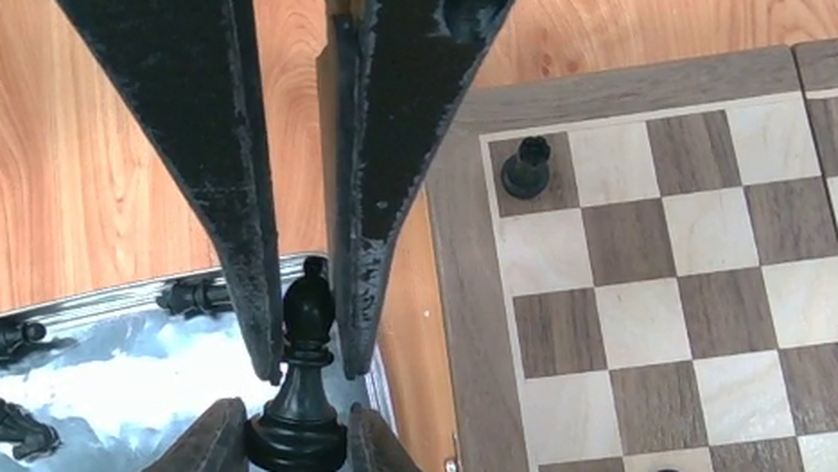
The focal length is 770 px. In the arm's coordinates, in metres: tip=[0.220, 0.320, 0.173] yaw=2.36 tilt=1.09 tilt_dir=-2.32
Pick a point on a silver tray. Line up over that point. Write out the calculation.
Silver tray: pixel (131, 368)
Spot straight below the gripper: (297, 420)
Error right in the picture ≈ -0.085 m
Error up in the picture ≈ 0.036 m
Picture right, in the arm's axes = (cos(yaw), sin(yaw)) = (cos(2.36), sin(2.36)) = (-0.710, 0.704)
Picture up, in the arm's axes = (-sin(yaw), cos(yaw)) = (-0.704, -0.710)
Move = error right × picture right + error up × picture up = -0.085 × (-0.710, 0.704) + 0.036 × (-0.704, -0.710) = (0.035, -0.085) m
Goal = tip + move = (0.220, 0.320) + (0.035, -0.085) = (0.255, 0.235) m
Distance to move = √(0.035² + (-0.085)²) = 0.092 m
Lined up to begin with (within 0.02 m)? 0.092 ≥ 0.02, so no
